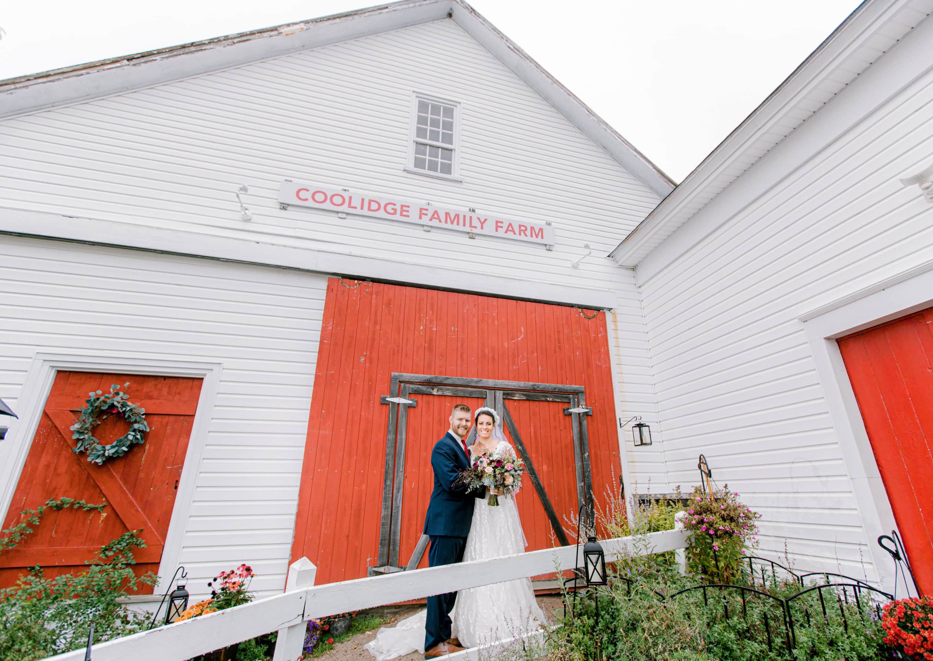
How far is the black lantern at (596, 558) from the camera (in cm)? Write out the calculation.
Edge pixels: (591, 537), (597, 585)
Actual size ≈ 34.8 cm
Apparent size = sqrt((597 - 591)^2 + (585 - 537)^2) = 48 px
Focal length ≈ 430 px
Depth = focal length * actual size / apparent size = 430 * 34.8 / 48 = 311.7 cm
